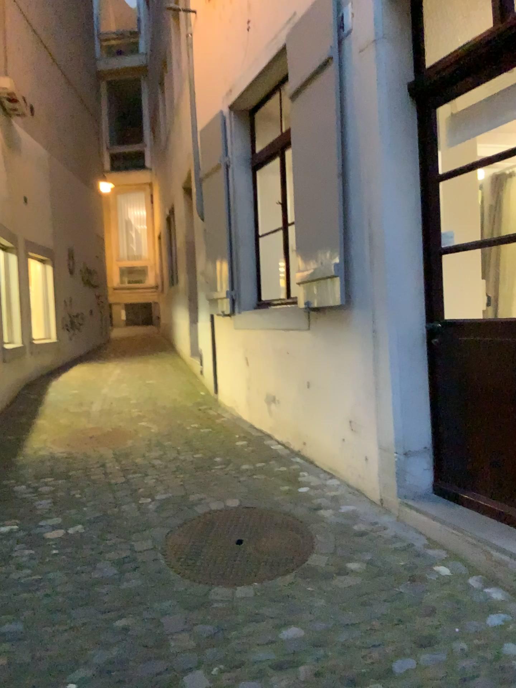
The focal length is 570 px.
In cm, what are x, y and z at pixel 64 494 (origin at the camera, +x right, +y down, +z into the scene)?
(-115, 94, 342)

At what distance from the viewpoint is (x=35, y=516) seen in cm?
315

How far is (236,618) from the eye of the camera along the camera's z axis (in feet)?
7.19

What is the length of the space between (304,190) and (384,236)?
0.87 m

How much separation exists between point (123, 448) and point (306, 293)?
6.05 feet

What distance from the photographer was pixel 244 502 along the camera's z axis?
3234mm

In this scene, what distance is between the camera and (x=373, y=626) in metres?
2.11

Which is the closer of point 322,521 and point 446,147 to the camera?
point 322,521

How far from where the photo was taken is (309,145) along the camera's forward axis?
352cm

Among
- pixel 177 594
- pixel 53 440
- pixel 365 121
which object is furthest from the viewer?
pixel 53 440

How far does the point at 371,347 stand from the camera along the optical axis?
9.90 ft

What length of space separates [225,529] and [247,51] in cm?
371

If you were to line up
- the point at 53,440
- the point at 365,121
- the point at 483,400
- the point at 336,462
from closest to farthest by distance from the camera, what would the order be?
the point at 483,400 < the point at 365,121 < the point at 336,462 < the point at 53,440

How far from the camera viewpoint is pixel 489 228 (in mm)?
3326

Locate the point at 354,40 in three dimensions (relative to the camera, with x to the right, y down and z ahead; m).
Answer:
(0.51, -1.56, 3.01)

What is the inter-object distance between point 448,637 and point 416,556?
1.76 ft

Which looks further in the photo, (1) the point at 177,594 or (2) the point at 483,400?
(2) the point at 483,400

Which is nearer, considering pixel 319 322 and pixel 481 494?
pixel 481 494

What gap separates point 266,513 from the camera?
3.08 metres

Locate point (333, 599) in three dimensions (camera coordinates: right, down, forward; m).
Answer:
(0.31, 1.05, 2.29)

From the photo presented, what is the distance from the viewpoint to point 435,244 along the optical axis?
296 centimetres

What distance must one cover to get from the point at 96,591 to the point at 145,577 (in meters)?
0.21

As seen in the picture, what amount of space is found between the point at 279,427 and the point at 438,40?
279cm
